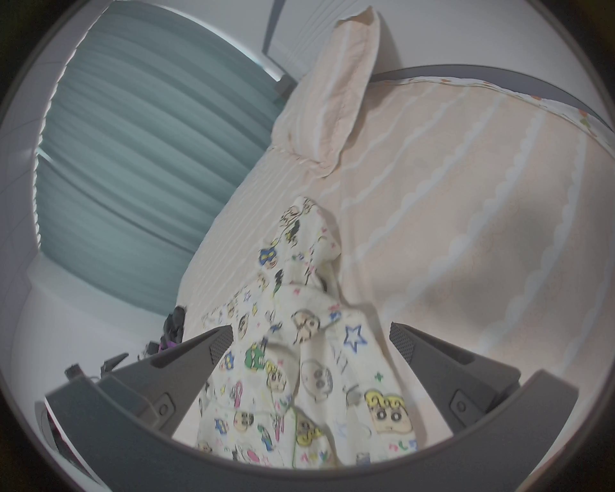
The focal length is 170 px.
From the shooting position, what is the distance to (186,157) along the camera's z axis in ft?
3.474

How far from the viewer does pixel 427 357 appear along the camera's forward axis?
51 millimetres

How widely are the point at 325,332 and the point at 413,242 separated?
13.0 centimetres

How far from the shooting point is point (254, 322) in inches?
10.59

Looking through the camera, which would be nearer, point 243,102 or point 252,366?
point 252,366

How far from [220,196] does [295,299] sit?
4.869 feet

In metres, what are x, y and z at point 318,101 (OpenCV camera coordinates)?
(0.026, -0.317, 0.291)

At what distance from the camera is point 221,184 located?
129.6 cm

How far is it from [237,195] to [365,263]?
38.54 inches

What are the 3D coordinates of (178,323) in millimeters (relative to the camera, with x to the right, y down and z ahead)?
(-665, 396, 676)

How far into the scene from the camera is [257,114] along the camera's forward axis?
110.1 centimetres

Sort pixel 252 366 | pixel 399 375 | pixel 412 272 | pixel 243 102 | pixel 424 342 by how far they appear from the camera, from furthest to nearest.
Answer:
pixel 243 102 → pixel 252 366 → pixel 412 272 → pixel 399 375 → pixel 424 342

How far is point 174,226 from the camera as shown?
133.7 cm

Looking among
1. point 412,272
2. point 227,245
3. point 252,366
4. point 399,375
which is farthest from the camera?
point 227,245

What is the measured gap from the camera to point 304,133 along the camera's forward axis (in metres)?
0.341

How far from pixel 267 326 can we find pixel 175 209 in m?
1.615

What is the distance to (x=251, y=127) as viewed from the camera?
1131mm

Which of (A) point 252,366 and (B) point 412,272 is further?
(A) point 252,366

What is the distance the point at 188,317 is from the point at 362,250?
2.819 ft

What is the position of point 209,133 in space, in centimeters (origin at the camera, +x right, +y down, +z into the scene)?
(-76.8, -88.3, 102.3)

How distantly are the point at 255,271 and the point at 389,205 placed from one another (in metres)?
0.290

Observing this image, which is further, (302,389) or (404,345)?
(302,389)

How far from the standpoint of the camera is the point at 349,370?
13.1 cm
